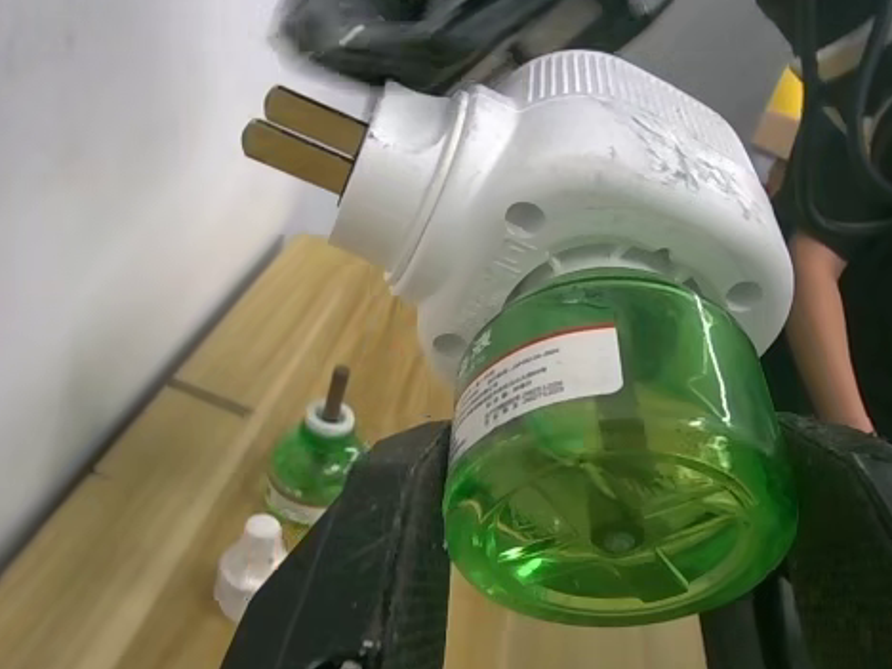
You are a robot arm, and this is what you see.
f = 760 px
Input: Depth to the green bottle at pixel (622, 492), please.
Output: 8.2 cm
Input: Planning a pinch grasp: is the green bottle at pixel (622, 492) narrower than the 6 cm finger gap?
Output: Yes
